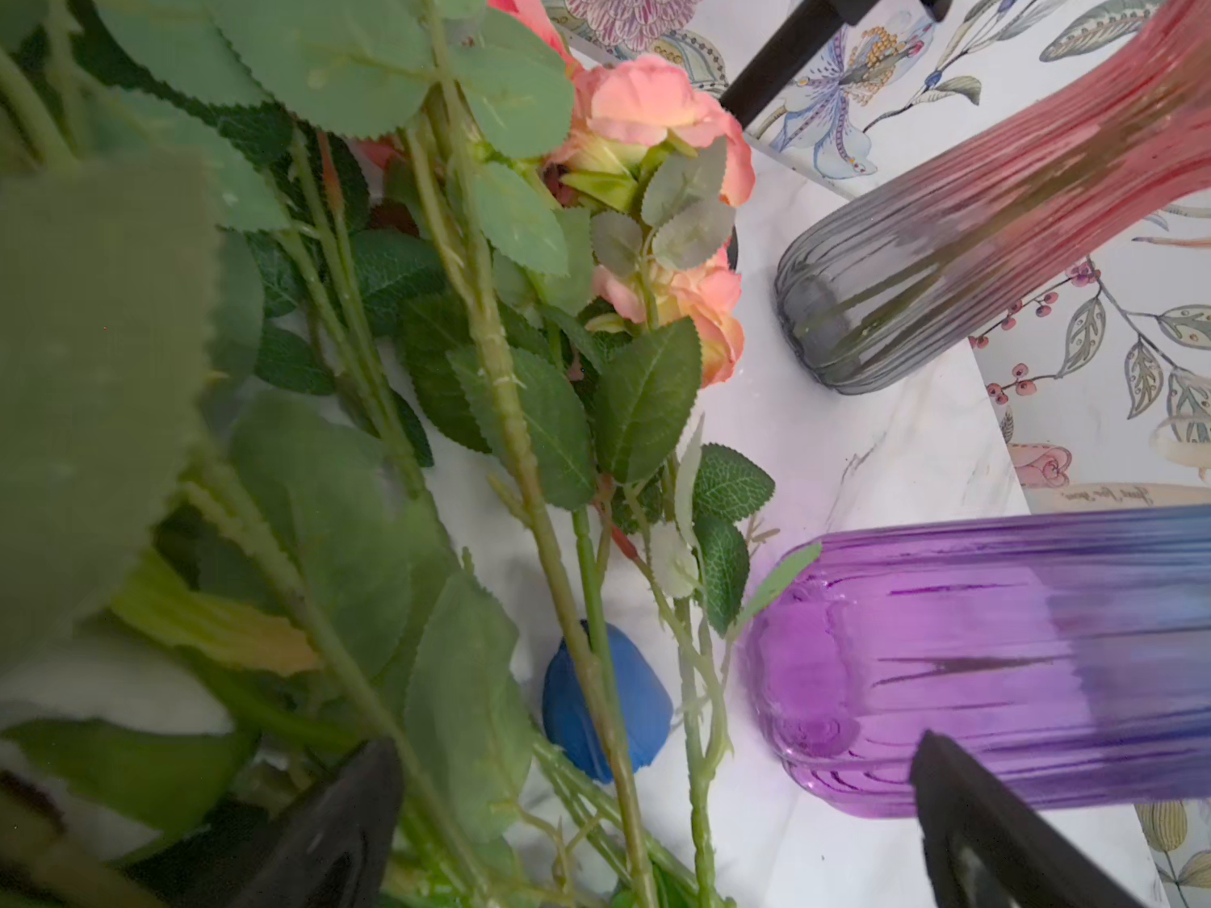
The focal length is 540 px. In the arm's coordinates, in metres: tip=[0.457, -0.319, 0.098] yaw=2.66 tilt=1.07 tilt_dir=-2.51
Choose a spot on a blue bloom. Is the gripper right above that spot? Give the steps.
Blue bloom: at (647, 705)
Where the gripper would land: (518, 760)
Offset right in the image ≈ 0.034 m
Offset up in the image ≈ 0.012 m
Image right, in the arm's axes = (cos(yaw), sin(yaw)) = (cos(2.66), sin(2.66)) = (-0.886, 0.463)
Image up, in the arm's axes = (-sin(yaw), cos(yaw)) = (-0.463, -0.886)
Move = offset right × image right + offset up × image up = 0.034 × (-0.886, 0.463) + 0.012 × (-0.463, -0.886) = (-0.036, 0.005) m
New position = tip + move = (0.457, -0.319) + (-0.036, 0.005) = (0.421, -0.314) m
Length of the move = √((-0.036)² + 0.005²) = 0.036 m
Lined up (within 0.02 m)? 0.036 ≥ 0.02, so no
